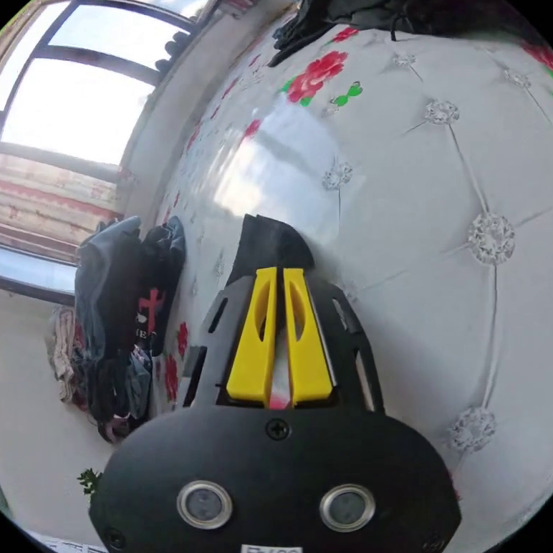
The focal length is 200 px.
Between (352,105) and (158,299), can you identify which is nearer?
(352,105)

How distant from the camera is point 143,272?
1.749ft

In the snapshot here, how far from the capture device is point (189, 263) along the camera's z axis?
545 millimetres

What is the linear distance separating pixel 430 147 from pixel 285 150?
22.9 centimetres

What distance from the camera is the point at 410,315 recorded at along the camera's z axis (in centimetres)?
13.4

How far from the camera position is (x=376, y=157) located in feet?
0.57

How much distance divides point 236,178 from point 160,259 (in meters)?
0.35

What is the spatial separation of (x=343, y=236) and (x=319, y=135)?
16.8 centimetres

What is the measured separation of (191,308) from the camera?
473 mm

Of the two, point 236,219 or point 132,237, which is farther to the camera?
point 132,237

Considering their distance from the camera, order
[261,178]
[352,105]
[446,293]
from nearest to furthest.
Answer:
[446,293] < [352,105] < [261,178]

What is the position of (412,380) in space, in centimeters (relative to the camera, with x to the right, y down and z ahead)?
(10.3, 7.8, 12.0)

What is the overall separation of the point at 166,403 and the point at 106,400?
413mm

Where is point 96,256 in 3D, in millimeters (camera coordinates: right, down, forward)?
(-468, -49, 393)

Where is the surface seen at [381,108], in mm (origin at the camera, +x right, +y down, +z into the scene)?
(128, -198, 170)

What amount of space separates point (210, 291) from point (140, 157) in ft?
5.58

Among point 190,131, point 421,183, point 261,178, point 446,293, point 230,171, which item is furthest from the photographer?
point 190,131

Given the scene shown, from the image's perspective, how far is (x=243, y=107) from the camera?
0.53m

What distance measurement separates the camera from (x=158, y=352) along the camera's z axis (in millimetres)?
641

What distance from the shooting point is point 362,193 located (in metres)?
0.18

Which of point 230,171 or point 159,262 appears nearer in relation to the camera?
point 230,171

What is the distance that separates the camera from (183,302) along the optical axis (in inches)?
20.95

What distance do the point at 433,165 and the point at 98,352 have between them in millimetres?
857
